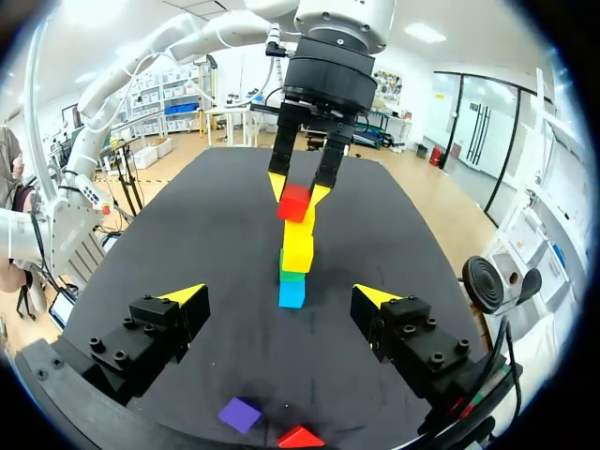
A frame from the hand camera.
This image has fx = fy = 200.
Question: Which one is more in the foreground, the spot at <287, 355> or the spot at <297, 321>?
Answer: The spot at <287, 355>

Question: Determine whether the spot at <298, 216> or the spot at <379, 214> is closer to the camera.
Answer: The spot at <298, 216>

Question: Estimate how far from the lens the spot at <291, 274> is. Answer in cm.
Answer: 22.8 cm

Question: What's the depth of the spot at <326, 159> in this frame? Answer in cm.
Answer: 20.5 cm

